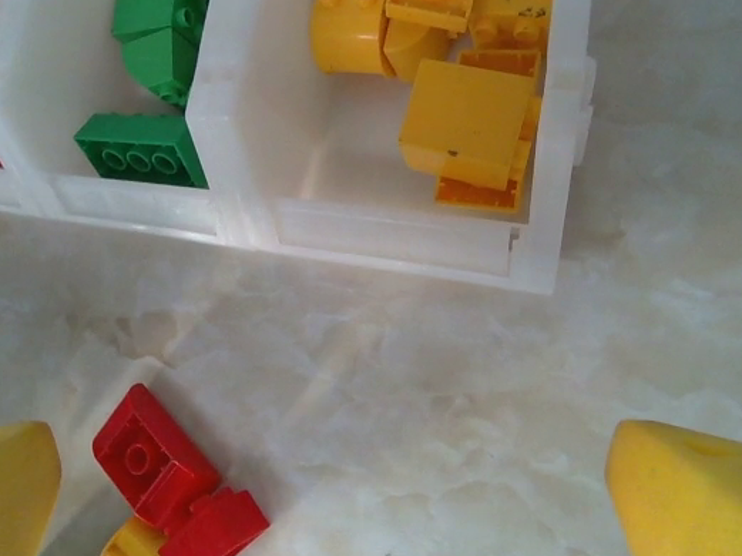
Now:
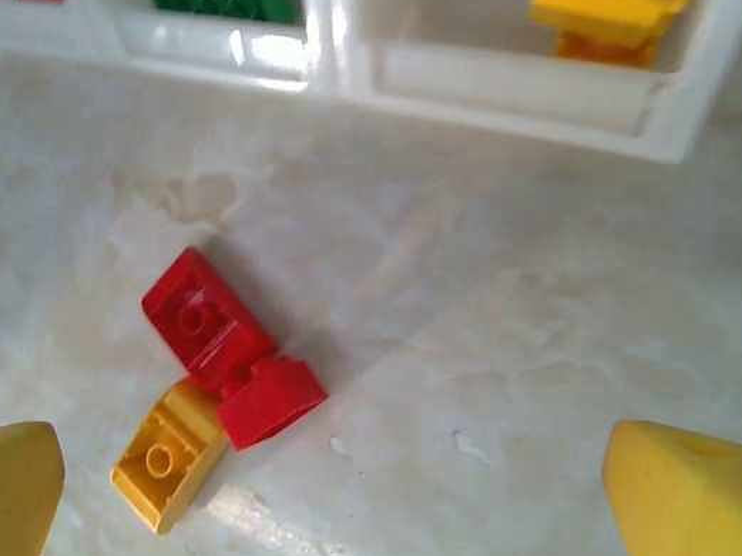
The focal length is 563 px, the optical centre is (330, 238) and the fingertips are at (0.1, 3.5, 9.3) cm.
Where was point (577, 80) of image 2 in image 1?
[448, 232]
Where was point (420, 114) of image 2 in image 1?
[324, 258]
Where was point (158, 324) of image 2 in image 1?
[107, 466]
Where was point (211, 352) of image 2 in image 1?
[155, 492]
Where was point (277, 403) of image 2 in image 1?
[215, 542]
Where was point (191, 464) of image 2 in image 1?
out of view
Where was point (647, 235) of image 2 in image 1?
[542, 355]
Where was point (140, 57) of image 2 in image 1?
[77, 214]
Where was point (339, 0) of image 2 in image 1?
[233, 174]
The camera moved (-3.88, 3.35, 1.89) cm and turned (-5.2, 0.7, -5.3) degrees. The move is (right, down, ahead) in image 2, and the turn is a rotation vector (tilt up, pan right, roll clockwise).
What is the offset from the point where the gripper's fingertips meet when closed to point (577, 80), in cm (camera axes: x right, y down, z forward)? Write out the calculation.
In image 1: (448, 232)
Lens distortion: small
With the camera's turn undone = (448, 232) rotated by (5.2, -0.7, 5.3) degrees = (444, 192)
Parallax in x = 444 - 577 = -133 px
Pixels from centre = 444 - 330 = 114 px
Depth = (focal length × move right - pixels from centre × move ahead) / parallax = (563 × (-3.88) - 114 × 1.89) / (-133) = (-2184.44 - 215.46) / (-133) = -2399.9 / (-133) = 18.0 cm
Right of the camera = (x - centre x) × depth / focal length = (577 - 330) × 18.0 / 563 = 7.9 cm
Down from the camera = (y - centre y) × depth / focal length = (80 - 238) × 18.0 / 563 = -5.1 cm
From the fingertips = (right, down, depth) - fingertips = (7.9, -5.1, 18.0) - (0.1, 3.5, 9.3) = (7.8, -8.6, 8.7) cm
Between the fingers? no
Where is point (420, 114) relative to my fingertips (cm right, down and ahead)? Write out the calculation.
In image 1: (324, 258)
Lens distortion: small
With the camera's turn undone = (324, 258) rotated by (5.2, -0.7, 5.3) degrees = (318, 206)
Parallax in x = 318 - 420 = -102 px
Pixels from centre = 318 - 330 = -12 px
Depth = (focal length × move right - pixels from centre × move ahead) / parallax = (563 × (-3.88) - (-12) × 1.89) / (-102) = (-2184.44 - (-22.68)) / (-102) = -2161.76 / (-102) = 21.2 cm
Right of the camera = (x - centre x) × depth / focal length = (420 - 330) × 21.2 / 563 = 3.4 cm
Down from the camera = (y - centre y) × depth / focal length = (114 - 238) × 21.2 / 563 = -4.7 cm
From the fingertips = (right, down, depth) - fingertips = (3.4, -4.7, 21.2) - (0.1, 3.5, 9.3) = (3.3, -8.2, 11.9) cm
Between the fingers? no
